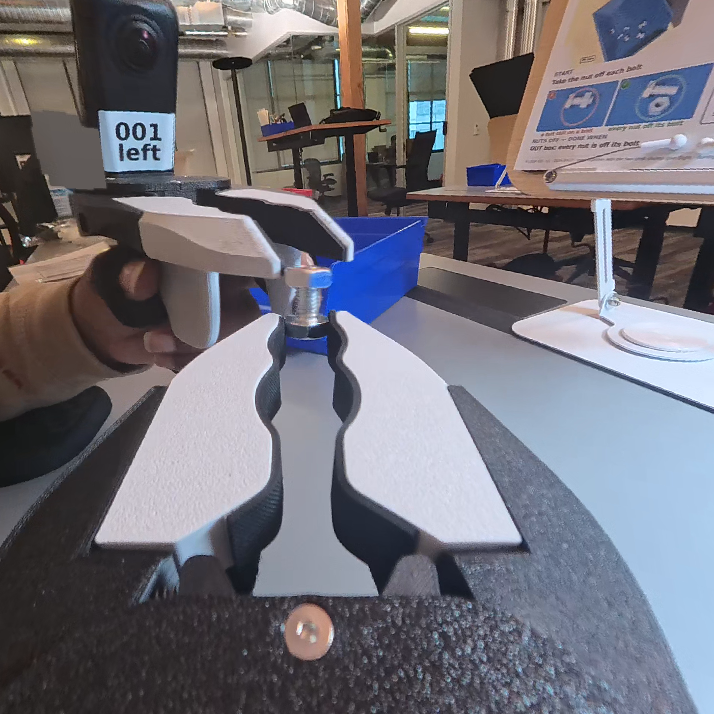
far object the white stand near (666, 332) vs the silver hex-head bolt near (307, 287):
white stand
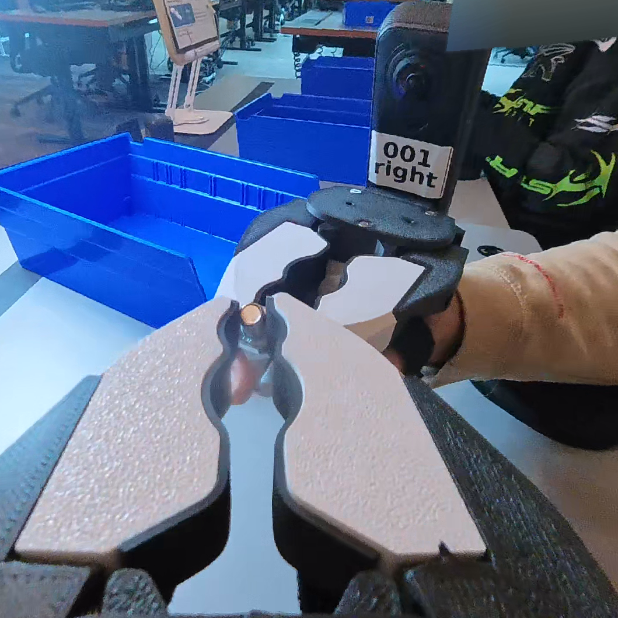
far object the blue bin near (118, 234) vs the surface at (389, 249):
blue bin near (118, 234)
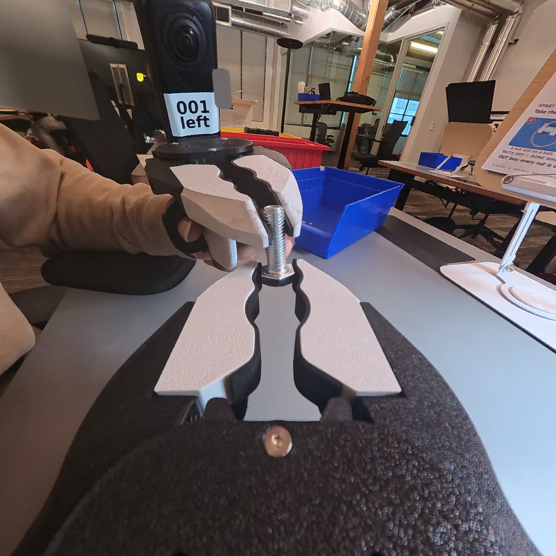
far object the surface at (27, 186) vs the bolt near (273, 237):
surface at (27, 186)
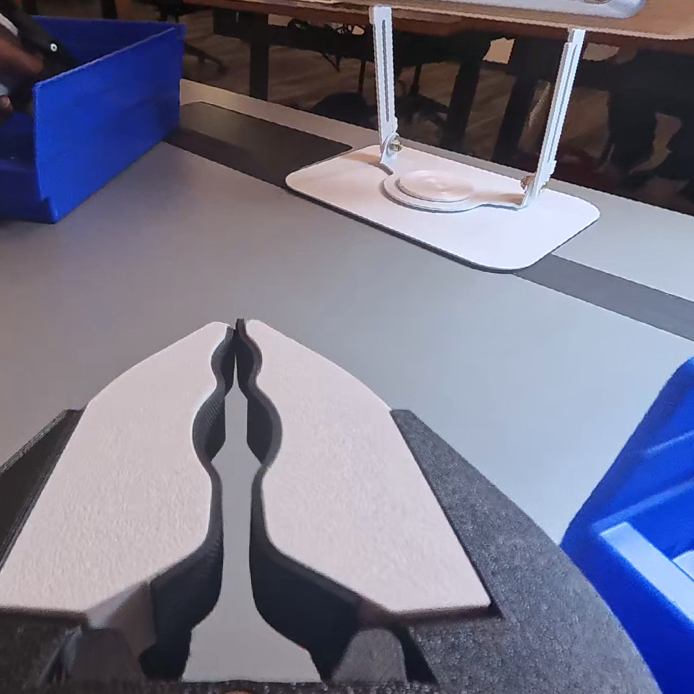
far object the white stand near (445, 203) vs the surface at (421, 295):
white stand near (445, 203)
